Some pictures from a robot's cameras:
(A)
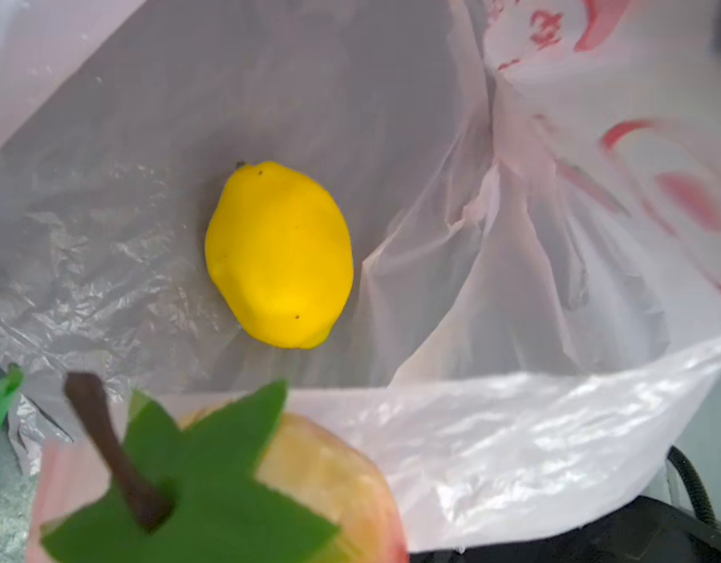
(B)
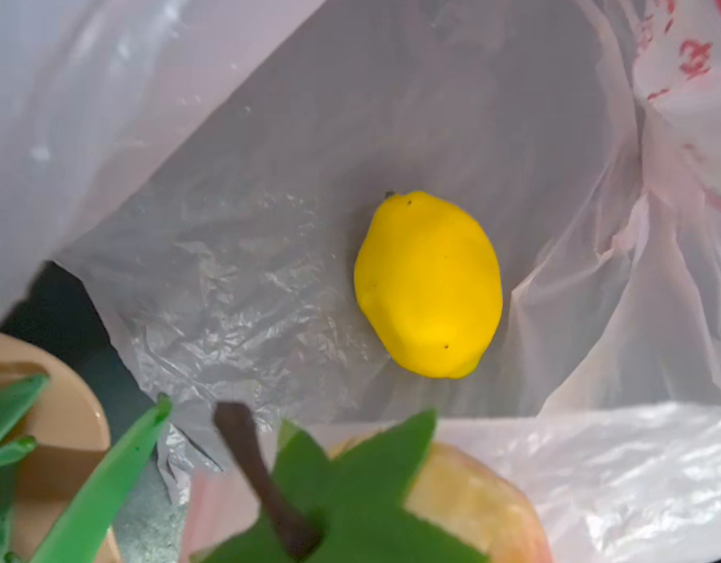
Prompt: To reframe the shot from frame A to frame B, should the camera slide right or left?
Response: left

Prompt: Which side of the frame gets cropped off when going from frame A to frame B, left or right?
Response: right

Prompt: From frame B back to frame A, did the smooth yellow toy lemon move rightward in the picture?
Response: no

